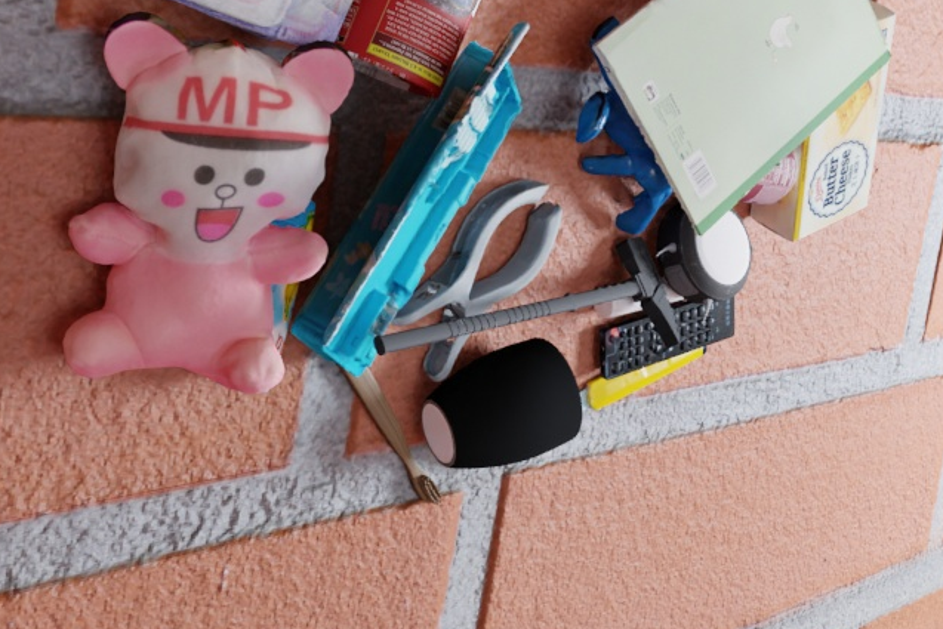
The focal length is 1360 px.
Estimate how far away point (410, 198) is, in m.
0.844
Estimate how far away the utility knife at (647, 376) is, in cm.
117.8
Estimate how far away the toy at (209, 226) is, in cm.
78.0
